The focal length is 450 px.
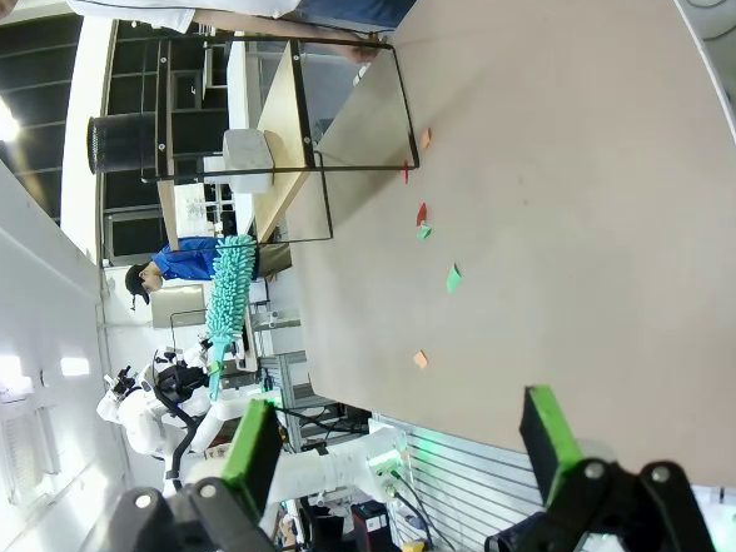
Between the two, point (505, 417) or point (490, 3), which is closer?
point (490, 3)

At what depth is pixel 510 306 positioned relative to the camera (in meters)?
0.463

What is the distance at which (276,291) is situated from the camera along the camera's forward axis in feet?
13.737

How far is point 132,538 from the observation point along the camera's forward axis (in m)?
0.073

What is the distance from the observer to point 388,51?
0.641m

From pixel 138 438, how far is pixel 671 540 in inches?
44.01

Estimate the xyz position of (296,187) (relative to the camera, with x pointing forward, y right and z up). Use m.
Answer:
(0.605, -0.099, 0.122)

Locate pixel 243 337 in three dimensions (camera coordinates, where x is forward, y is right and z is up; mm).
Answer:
(2464, -706, -347)

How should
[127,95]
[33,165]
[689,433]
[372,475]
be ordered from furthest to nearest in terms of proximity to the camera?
[127,95], [33,165], [372,475], [689,433]

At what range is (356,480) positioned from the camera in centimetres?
104.7

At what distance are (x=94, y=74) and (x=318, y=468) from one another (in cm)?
589.6

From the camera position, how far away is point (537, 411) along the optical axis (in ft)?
0.386

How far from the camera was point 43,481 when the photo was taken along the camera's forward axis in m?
2.366

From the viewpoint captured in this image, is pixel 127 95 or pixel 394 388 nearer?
pixel 394 388

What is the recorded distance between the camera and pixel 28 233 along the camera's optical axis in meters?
2.967

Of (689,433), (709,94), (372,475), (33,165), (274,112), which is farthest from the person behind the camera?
(33,165)

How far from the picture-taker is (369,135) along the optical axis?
2.433 feet

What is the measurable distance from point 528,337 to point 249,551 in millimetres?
410

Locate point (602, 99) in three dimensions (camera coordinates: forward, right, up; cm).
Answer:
(31.7, 19.4, 14.6)

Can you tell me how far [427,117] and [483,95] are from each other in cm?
12.1

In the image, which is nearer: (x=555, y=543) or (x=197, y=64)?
(x=555, y=543)

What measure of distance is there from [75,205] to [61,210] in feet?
0.596

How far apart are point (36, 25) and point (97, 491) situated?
5.927 m
